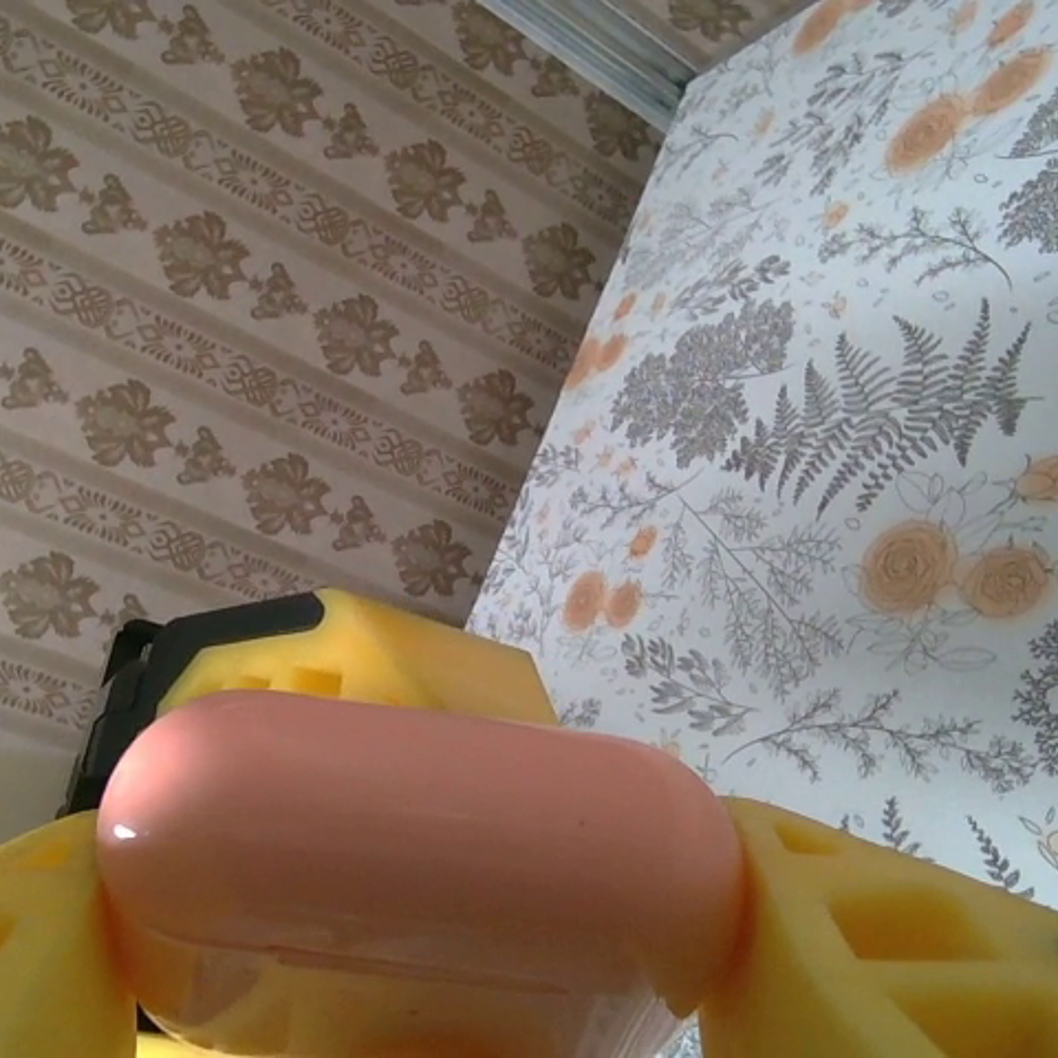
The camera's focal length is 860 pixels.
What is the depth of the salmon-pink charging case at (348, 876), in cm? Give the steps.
Actual size: about 5.5 cm
Edge pixels: (100, 868), (741, 890)
Apparent size = sqrt((741 - 100)^2 + (890 - 868)^2) = 641 px
Depth = focal length * actual size / apparent size = 860 * 5.5 / 641 = 7.4 cm
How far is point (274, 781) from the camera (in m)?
0.073
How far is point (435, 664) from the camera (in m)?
0.104
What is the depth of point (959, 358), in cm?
35.8
